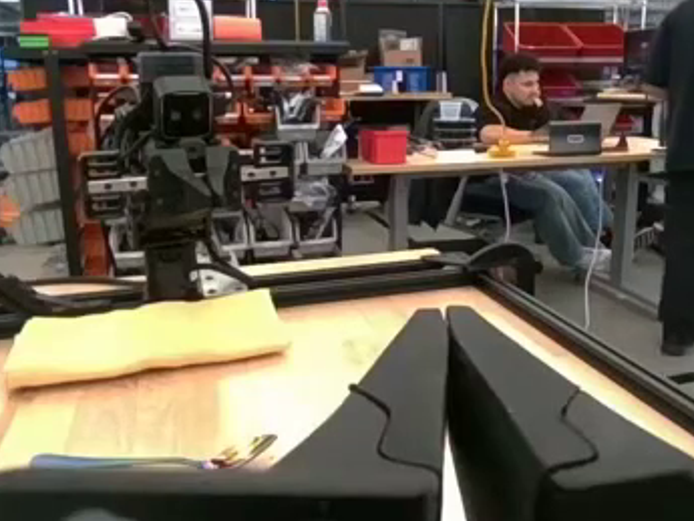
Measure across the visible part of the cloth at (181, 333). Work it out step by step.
Real size ~ 24.1 cm
Edges: (8, 356), (277, 321)
Size in pixels = sqrt((277 - 8)**2 + (356 - 321)**2) = 271 px
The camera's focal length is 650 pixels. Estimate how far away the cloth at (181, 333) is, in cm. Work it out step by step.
Distance from the camera = focal length * real size / size in pixels = 650 * 24.1 / 271 = 57.8 cm
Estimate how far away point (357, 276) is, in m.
0.821
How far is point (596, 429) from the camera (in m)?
0.065
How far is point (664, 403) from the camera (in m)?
0.516
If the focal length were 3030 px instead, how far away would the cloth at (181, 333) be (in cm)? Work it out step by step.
Distance from the camera = focal length * real size / size in pixels = 3030 * 24.1 / 271 = 269.5 cm
